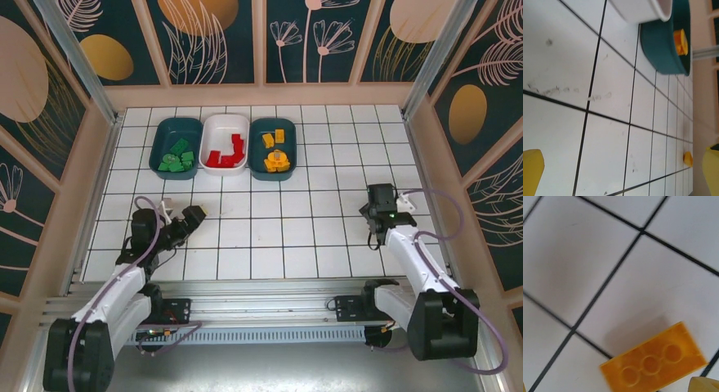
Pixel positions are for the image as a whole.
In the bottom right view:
Query: How far is the orange plastic brick at (653,365) laterally from where the fingertips are? (Unit: inches)
Result: right: 1.3 inches
Query: How far off is the orange plastic brick at (653,365) from whoever took this picture? (Unit: inches)
Result: 5.3 inches
